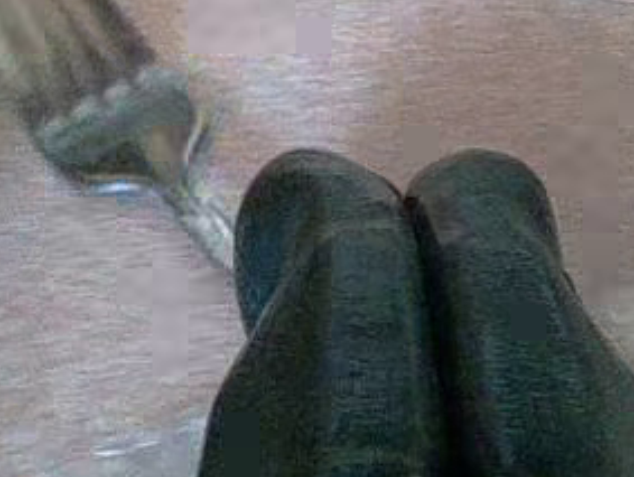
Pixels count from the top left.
(1) The fork at (x=97, y=106) — depth?
Solution: 5.6 inches
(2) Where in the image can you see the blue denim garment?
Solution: not in view
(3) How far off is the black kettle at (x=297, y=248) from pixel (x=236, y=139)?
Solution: not in view
